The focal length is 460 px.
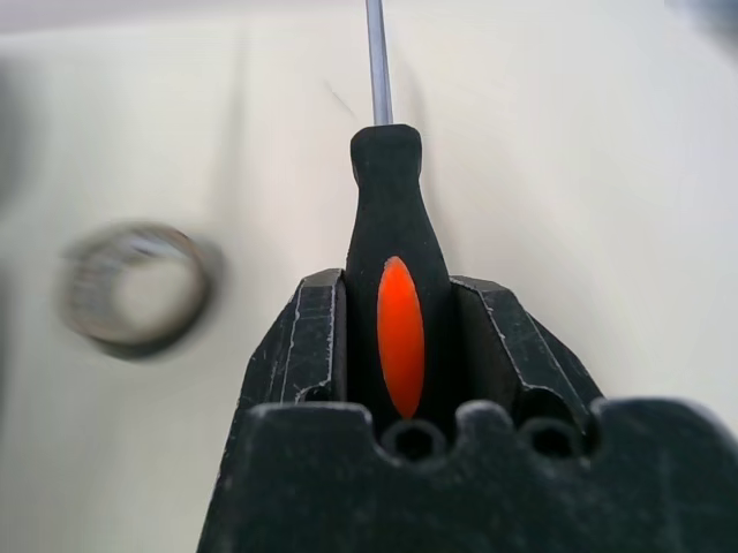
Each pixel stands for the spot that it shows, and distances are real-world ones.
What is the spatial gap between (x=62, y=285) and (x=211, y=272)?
55mm

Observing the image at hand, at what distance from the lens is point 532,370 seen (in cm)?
6.4

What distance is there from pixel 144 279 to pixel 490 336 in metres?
0.141

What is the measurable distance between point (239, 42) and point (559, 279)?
212mm

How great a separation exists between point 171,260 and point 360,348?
0.118m

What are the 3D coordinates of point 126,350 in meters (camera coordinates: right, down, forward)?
(-0.081, 0.026, 0.155)

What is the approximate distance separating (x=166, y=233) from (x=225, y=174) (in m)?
0.039

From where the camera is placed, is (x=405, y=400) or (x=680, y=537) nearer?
(x=680, y=537)

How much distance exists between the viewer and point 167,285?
16.8 cm

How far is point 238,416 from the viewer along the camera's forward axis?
6.0cm

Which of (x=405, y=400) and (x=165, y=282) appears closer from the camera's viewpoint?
(x=405, y=400)

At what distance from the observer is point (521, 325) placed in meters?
0.072

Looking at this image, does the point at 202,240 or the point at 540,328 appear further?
the point at 202,240

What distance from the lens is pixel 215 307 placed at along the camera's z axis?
164 millimetres

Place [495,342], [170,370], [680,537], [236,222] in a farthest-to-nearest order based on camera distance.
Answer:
[236,222]
[170,370]
[495,342]
[680,537]

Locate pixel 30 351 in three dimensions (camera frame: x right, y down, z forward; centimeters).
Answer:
(-11.4, 2.6, 15.4)

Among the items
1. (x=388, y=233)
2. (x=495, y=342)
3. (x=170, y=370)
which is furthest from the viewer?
(x=170, y=370)

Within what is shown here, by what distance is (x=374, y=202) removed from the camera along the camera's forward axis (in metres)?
0.096

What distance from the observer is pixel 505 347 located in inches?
2.65

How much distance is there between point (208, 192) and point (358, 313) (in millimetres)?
131

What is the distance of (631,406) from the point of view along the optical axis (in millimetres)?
60

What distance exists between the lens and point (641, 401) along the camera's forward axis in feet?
0.199

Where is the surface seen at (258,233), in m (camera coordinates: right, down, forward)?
(-0.041, -0.017, 0.182)
